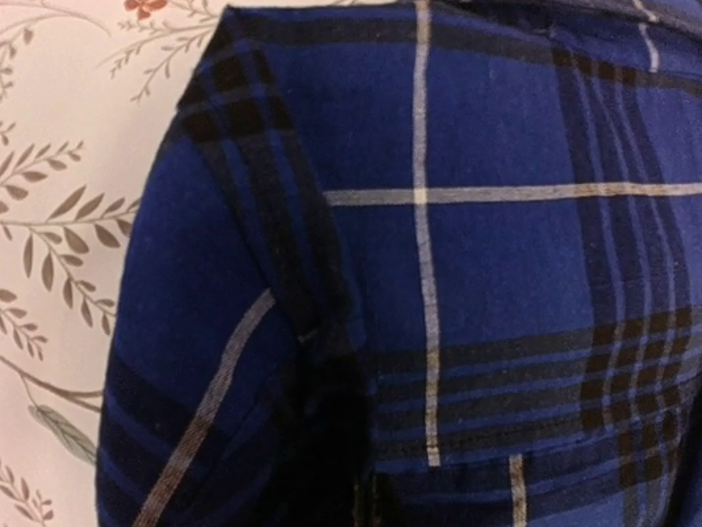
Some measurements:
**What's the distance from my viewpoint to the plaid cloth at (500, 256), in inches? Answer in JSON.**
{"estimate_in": 4.2}

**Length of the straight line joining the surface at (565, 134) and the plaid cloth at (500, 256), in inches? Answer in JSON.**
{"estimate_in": 1.6}

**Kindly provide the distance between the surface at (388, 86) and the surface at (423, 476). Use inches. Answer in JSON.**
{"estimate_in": 3.9}

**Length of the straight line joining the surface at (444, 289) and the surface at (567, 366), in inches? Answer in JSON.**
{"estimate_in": 1.6}

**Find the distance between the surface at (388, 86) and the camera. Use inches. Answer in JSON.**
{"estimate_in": 4.0}

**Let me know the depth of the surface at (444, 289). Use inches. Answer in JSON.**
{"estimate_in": 4.1}

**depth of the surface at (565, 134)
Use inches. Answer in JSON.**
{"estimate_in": 4.3}

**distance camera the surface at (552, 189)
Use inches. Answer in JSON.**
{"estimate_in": 4.2}

